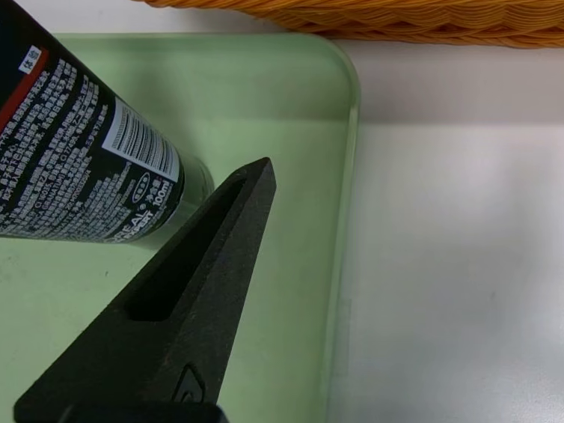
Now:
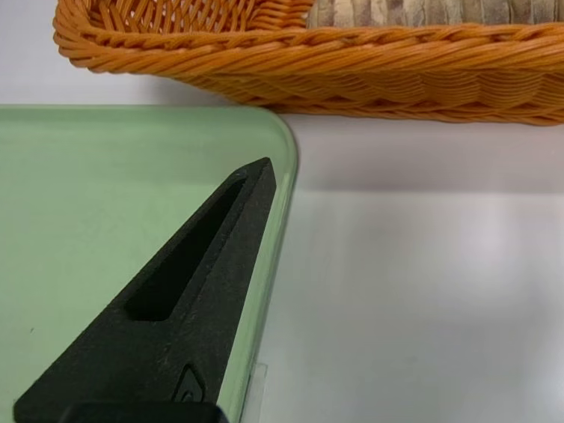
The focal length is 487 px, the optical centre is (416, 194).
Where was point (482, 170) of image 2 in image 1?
[555, 100]
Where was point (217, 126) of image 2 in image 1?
[267, 55]
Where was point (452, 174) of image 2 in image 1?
[522, 105]
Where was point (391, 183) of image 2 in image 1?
[458, 116]
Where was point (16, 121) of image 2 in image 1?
hidden
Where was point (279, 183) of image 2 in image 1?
[341, 118]
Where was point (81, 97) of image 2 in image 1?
[109, 22]
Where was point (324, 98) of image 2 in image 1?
[386, 24]
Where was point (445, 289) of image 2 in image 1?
[522, 226]
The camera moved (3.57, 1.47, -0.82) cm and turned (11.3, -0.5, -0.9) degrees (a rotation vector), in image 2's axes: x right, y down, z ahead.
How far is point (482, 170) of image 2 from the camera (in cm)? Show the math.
In image 1: (555, 100)
Lens distortion: small
Corrected for the turn = (555, 100) rotated by (-11.3, 0.5, 0.9) degrees = (558, 199)
Parallax in x = 558 - 482 = 76 px
Pixels from centre = 558 - 416 = 142 px
Depth = (focal length * move right - pixels from centre * move ahead) / parallax = (487 * 3.57 - 142 * (-0.82)) / 76 = (1738.59 - (-116.44)) / 76 = 1855.03 / 76 = 24.4 cm
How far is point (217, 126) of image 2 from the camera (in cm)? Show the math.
In image 1: (267, 55)
Lens distortion: small
Corrected for the turn = (267, 55) rotated by (-11.3, 0.5, 0.9) degrees = (278, 153)
Parallax in x = 278 - 217 = 61 px
Pixels from centre = 278 - 416 = -138 px
Depth = (focal length * move right - pixels from centre * move ahead) / parallax = (487 * 3.57 - (-138) * (-0.82)) / 61 = (1738.59 - 113.16) / 61 = 1625.43 / 61 = 26.6 cm
